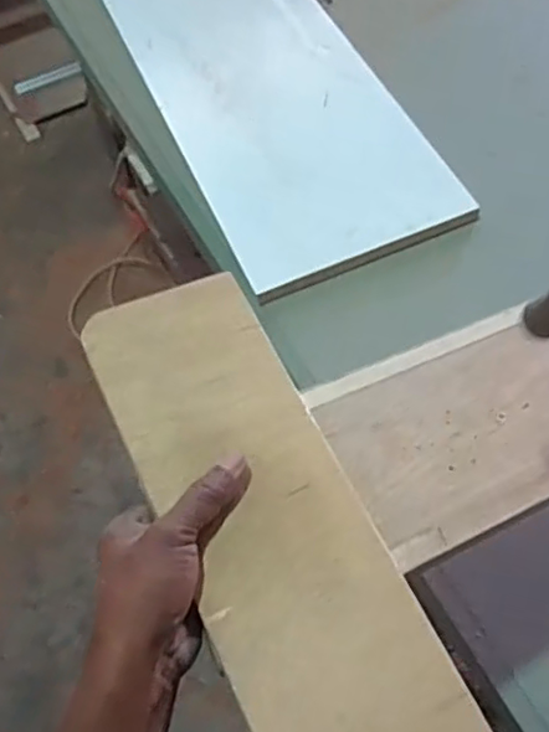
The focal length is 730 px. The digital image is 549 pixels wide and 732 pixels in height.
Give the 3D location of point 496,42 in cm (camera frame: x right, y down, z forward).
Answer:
(32.6, -47.5, 105.0)

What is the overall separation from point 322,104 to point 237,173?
16.8 cm

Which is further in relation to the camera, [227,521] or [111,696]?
[227,521]

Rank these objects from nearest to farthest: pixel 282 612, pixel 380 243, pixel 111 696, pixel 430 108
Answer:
pixel 111 696
pixel 282 612
pixel 380 243
pixel 430 108

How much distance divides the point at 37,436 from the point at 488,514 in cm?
153.9

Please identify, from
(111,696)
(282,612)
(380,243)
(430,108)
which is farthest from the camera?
(430,108)

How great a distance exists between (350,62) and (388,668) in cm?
89.4

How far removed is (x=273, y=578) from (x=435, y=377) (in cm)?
19.4

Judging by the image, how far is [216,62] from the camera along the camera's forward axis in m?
1.09

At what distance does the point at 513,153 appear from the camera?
94.0 centimetres

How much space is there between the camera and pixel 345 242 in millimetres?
850

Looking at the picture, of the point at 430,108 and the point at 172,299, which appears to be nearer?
the point at 172,299

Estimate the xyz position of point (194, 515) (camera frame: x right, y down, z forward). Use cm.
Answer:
(-4.6, 8.8, 43.2)

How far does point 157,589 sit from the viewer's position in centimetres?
40.4

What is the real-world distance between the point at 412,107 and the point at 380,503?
704 mm

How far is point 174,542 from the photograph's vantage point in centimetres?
41.8

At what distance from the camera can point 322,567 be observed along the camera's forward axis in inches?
17.45

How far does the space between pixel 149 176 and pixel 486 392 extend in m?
0.70

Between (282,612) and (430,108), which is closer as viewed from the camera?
(282,612)

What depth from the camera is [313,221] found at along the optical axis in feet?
2.88

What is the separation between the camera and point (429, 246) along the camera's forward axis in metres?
0.83

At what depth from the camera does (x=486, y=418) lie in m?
0.52

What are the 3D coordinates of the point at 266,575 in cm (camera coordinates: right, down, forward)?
(-0.4, 12.6, 43.9)
